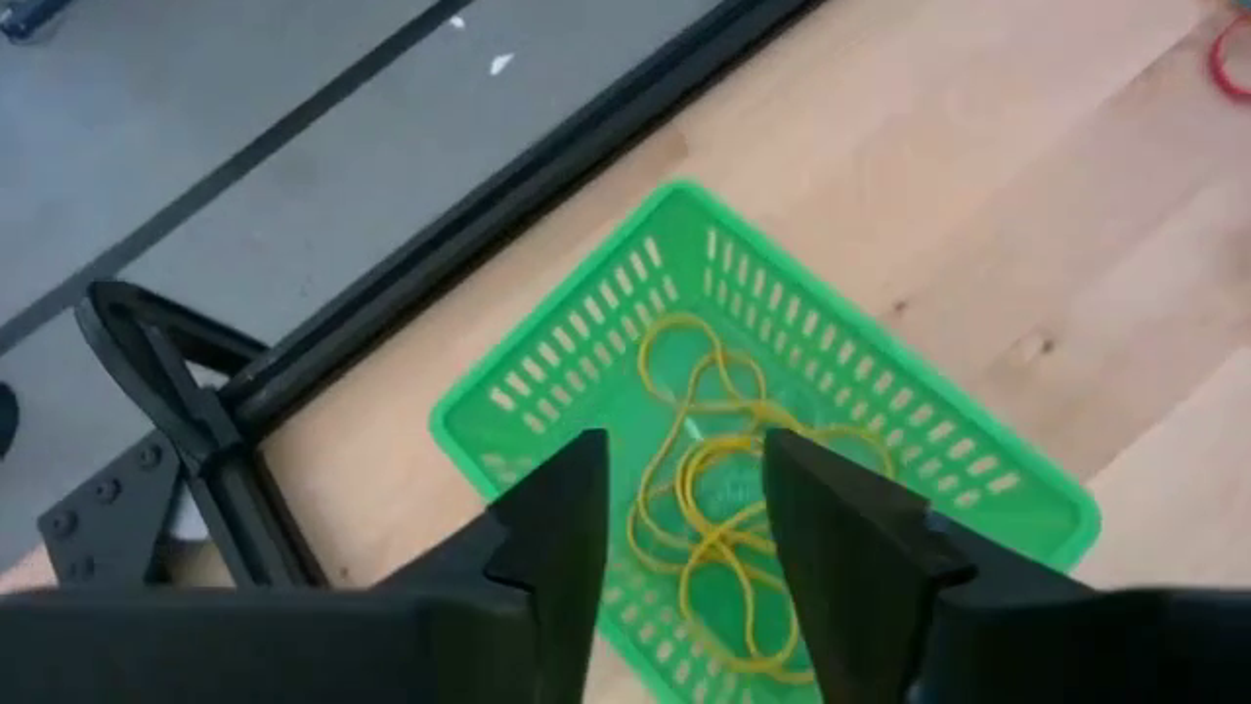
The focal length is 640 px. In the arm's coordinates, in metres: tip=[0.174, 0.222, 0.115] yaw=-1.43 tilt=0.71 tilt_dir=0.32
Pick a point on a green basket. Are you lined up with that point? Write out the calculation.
Green basket: at (784, 294)
Spot straight below the gripper: (712, 529)
Error right in the image ≈ 0.026 m
Error up in the image ≈ 0.066 m
Image right, in the arm's axes = (cos(yaw), sin(yaw)) = (cos(-1.43), sin(-1.43)) = (0.140, -0.990)
Image up, in the arm's axes = (-sin(yaw), cos(yaw)) = (0.990, 0.140)
Move = error right × image right + error up × image up = 0.026 × (0.140, -0.990) + 0.066 × (0.990, 0.140) = (0.069, -0.016) m
Target = tip + move = (0.174, 0.222) + (0.069, -0.016) = (0.243, 0.206) m
Distance to move = √(0.069² + (-0.016)²) = 0.071 m
Lined up (within 0.02 m)? 0.071 ≥ 0.02, so no
